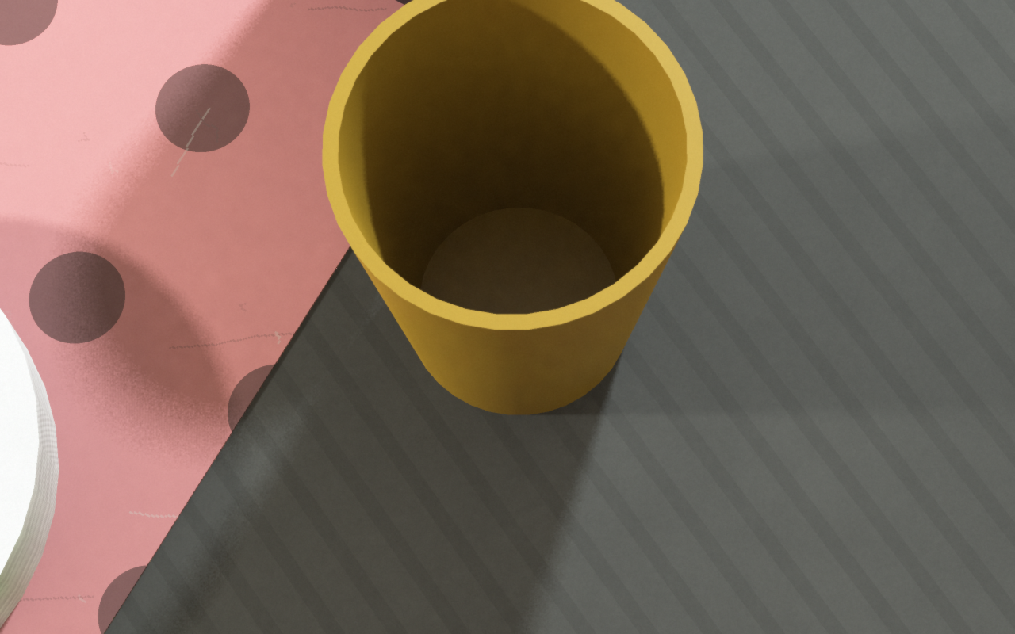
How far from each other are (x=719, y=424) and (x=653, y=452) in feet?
0.052

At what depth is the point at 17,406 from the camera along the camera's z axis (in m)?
0.568

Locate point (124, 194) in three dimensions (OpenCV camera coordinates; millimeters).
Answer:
(-86, -28, 608)

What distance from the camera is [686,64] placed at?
2.020ft

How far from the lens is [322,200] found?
606 millimetres

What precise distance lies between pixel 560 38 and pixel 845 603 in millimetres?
140

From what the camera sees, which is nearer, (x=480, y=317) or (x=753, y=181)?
(x=480, y=317)

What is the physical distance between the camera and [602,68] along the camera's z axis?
532mm

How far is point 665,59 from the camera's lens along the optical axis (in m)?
0.509

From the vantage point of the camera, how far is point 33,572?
0.582 meters

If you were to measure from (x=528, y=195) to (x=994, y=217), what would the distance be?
10.5cm

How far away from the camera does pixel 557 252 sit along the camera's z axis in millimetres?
598

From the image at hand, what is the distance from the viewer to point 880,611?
1.894ft

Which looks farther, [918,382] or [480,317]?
[918,382]

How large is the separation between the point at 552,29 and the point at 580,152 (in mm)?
47

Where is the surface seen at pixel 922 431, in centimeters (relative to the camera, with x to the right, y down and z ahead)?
(9.1, 2.5, 58.9)

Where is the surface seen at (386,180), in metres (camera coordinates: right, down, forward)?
(-0.025, -0.028, 0.548)

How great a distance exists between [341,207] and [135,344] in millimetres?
112

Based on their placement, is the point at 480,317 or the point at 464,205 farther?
the point at 464,205

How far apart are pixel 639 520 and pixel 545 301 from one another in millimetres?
53

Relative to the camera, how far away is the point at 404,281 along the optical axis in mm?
497
